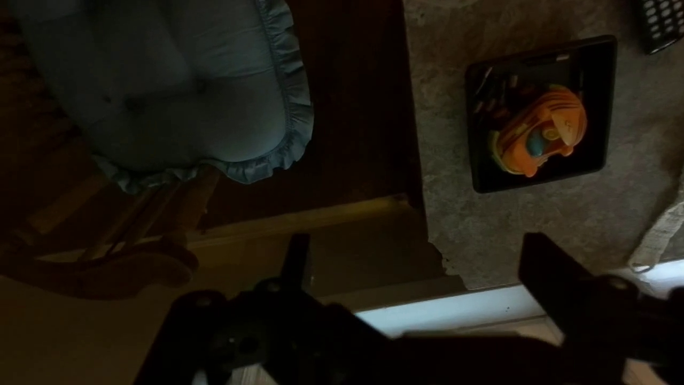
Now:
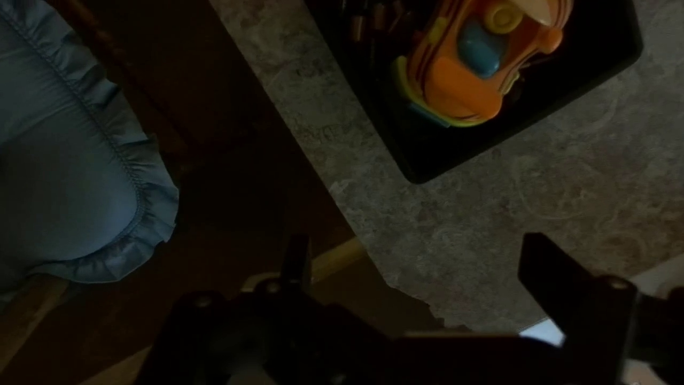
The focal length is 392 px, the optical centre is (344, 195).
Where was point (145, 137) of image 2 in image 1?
[309, 103]
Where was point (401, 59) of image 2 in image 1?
[496, 132]
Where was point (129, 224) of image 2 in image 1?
[269, 151]
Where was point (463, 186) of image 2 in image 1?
[491, 199]
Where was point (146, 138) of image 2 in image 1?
[309, 104]
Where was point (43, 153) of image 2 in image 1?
[243, 92]
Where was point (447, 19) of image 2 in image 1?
[527, 125]
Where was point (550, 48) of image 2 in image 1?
[566, 154]
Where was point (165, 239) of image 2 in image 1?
[286, 167]
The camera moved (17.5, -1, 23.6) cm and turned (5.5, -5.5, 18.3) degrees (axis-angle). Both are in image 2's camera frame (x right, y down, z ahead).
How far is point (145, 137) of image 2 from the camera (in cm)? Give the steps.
Match in image 1: (309, 103)
Lens distortion: small
Corrected for the turn = (309, 103) rotated by (-5.5, 5.5, -18.3) degrees = (326, 151)
Disparity in x = 326 - 145 = 181 px
Pixels from centre = 326 - 344 = -18 px
Depth = (focal length × move right - pixels from centre × move ahead) / disparity = (392 × 17.5 - (-18) × 23.6) / 181 = (6860 - (-424.8)) / 181 = 7284.8 / 181 = 40.2 cm
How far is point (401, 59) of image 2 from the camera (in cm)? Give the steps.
Match in image 1: (496, 132)
Lens distortion: small
Corrected for the turn = (496, 132) rotated by (-5.5, 5.5, -18.3) degrees = (515, 116)
Disparity in x = 515 - 401 = 114 px
Pixels from centre = 515 - 344 = 171 px
Depth = (focal length × move right - pixels from centre × move ahead) / disparity = (392 × 17.5 - 171 × 23.6) / 114 = (6860 - 4035.6) / 114 = 2824.4 / 114 = 24.8 cm
